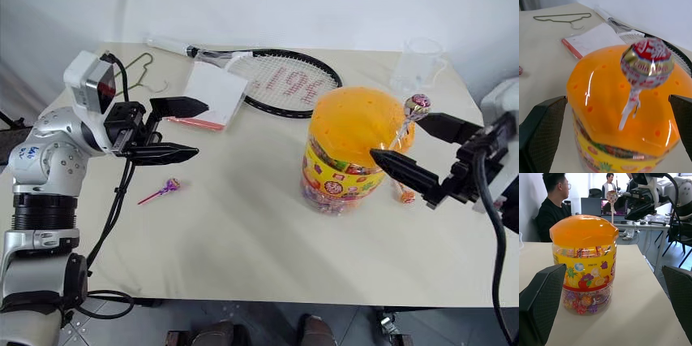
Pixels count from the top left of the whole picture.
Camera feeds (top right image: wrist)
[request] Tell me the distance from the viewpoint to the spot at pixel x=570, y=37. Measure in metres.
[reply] ~0.565 metres
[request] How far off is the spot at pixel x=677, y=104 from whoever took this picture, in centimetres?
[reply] ~9.1 centimetres
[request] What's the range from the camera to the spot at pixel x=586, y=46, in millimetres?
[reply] ~524 millimetres
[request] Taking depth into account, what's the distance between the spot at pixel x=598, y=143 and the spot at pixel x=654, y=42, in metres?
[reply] ~0.096 metres
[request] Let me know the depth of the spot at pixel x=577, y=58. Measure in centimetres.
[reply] ~48.6 centimetres
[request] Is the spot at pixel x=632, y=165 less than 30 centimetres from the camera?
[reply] Yes
